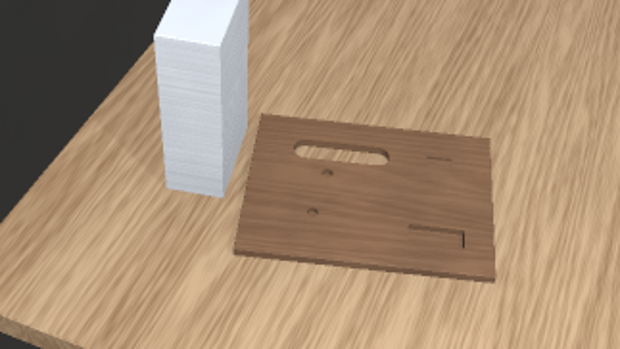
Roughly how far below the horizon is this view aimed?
~48 degrees
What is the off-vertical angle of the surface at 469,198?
~90 degrees
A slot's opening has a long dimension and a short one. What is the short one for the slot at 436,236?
~19 mm
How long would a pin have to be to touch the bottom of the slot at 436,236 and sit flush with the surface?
~6 mm
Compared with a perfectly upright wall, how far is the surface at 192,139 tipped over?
~0 degrees
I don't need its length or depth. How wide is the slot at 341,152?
~22 mm
